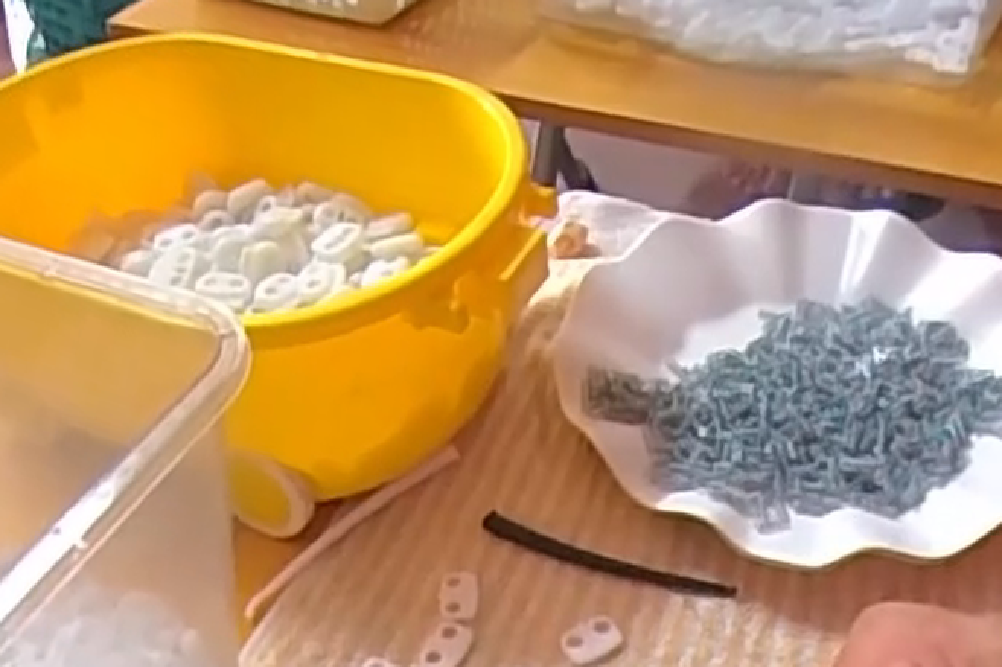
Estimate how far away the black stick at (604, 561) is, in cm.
39.2
